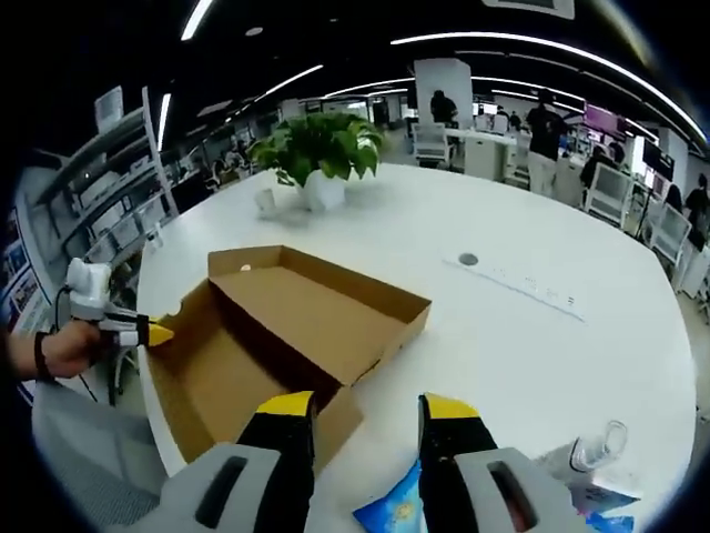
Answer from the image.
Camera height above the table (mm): 254
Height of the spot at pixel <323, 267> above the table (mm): 41
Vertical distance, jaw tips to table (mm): 128
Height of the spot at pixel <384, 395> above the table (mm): 0
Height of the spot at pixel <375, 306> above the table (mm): 16
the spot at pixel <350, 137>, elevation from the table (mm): 206
